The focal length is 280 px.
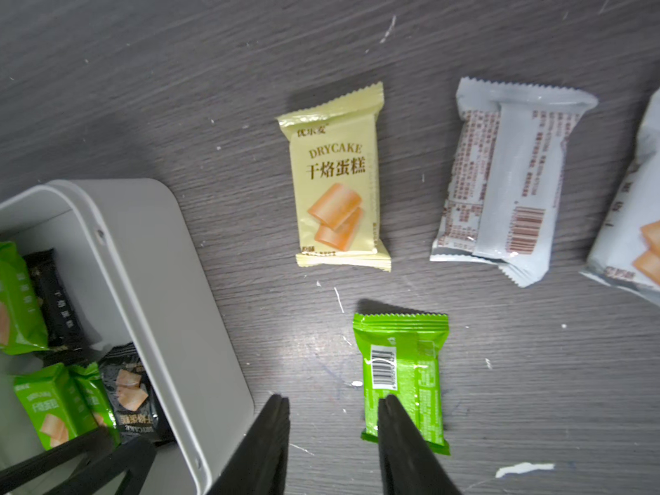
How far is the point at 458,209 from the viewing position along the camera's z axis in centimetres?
13.3

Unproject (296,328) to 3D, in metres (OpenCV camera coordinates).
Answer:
(-0.022, 0.051, 0.189)

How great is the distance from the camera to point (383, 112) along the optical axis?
0.473ft

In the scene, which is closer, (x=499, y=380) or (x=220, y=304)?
(x=499, y=380)

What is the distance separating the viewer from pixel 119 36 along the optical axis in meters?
0.17

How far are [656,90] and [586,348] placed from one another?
0.12 metres

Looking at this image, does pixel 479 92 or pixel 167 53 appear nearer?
pixel 479 92

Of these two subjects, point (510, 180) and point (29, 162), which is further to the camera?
point (29, 162)

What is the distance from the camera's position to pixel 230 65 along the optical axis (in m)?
0.16

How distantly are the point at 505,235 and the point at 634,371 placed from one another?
0.10m

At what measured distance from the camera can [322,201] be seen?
14.8cm

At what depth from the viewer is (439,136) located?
0.14 meters

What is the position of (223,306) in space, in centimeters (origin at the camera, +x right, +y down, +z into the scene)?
(-7.5, 3.9, 20.0)

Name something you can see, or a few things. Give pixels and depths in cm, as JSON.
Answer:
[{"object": "barcode-up green packet", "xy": [403, 380], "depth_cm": 16.0}, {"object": "pale yellow packet", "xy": [337, 189], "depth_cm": 14.5}]

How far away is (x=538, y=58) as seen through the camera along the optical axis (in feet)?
0.40

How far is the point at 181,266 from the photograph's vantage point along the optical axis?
0.18 meters

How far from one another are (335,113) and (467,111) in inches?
2.40

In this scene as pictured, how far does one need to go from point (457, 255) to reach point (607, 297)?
0.258 feet
